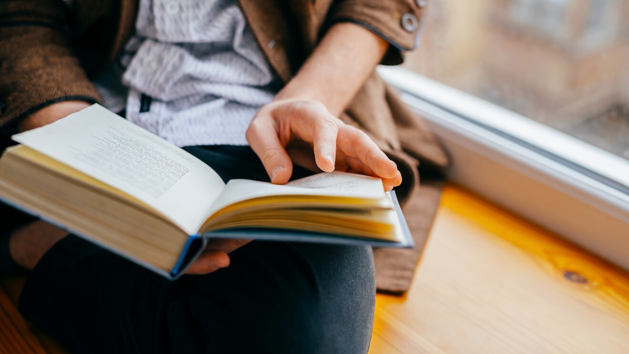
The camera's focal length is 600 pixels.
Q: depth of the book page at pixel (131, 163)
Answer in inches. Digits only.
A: 14.2
